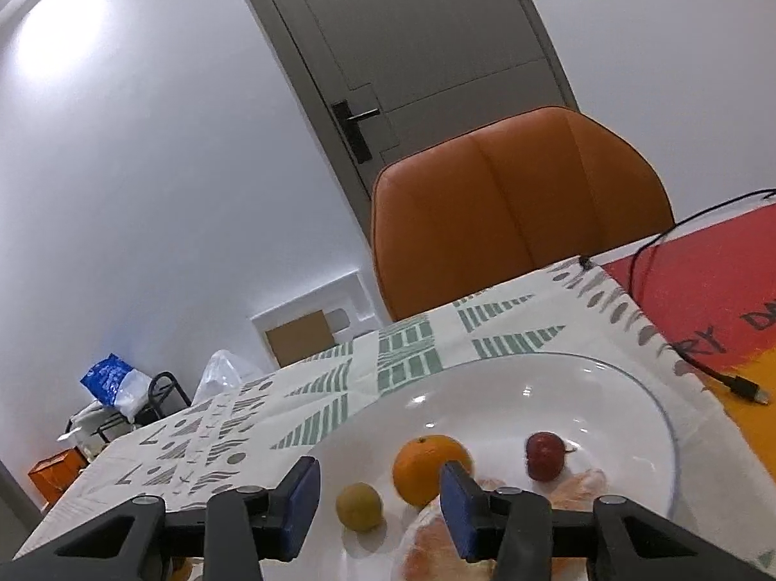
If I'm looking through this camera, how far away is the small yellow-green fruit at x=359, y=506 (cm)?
24 centimeters.
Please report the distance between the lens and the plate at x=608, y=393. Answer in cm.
22 centimeters.
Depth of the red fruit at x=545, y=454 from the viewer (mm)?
219 millimeters.
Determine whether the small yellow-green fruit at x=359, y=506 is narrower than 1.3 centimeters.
No.
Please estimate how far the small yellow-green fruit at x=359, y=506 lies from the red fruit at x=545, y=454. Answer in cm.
10 centimeters.
